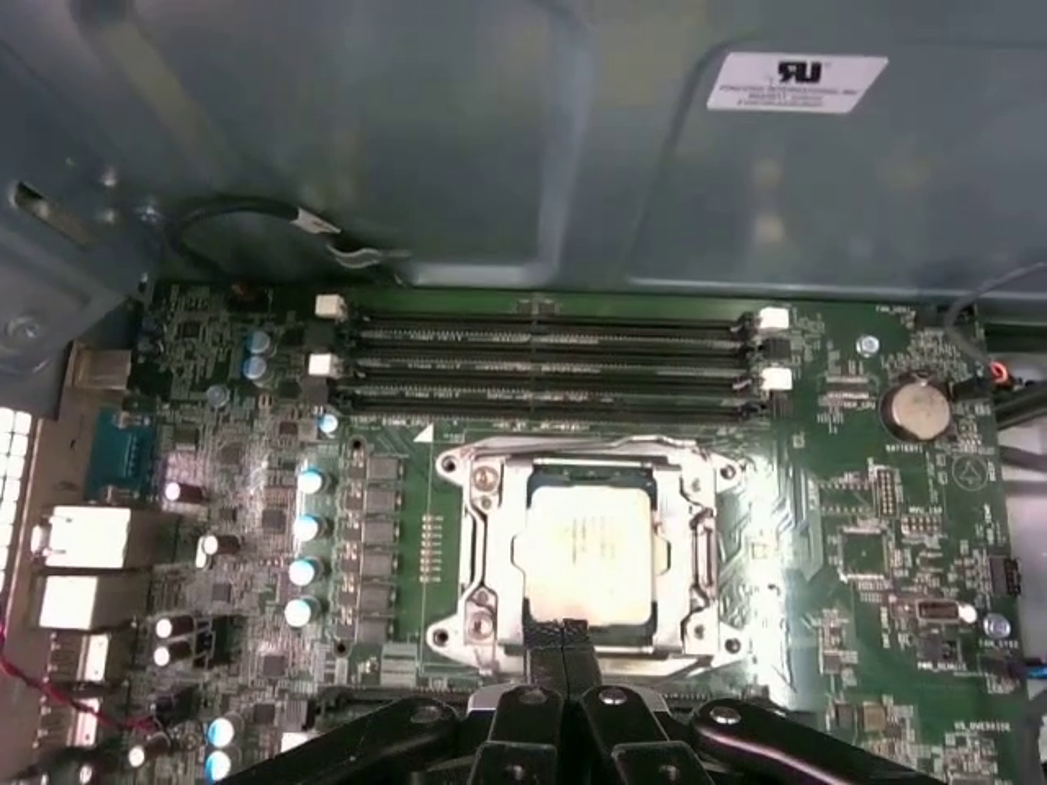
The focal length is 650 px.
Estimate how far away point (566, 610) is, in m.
0.203
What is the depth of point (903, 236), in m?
0.186
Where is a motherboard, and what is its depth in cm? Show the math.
Position in the image: (395, 475)
Opposite edges: (167, 533), (1006, 534)
Span in pixels = √((1006 - 167)² + (534 - 533)²) = 839 px
True span ≈ 28.0 cm
Distance = focal length · true span / span in pixels = 650 · 28.0 / 839 = 21.7 cm
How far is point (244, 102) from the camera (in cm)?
13.6
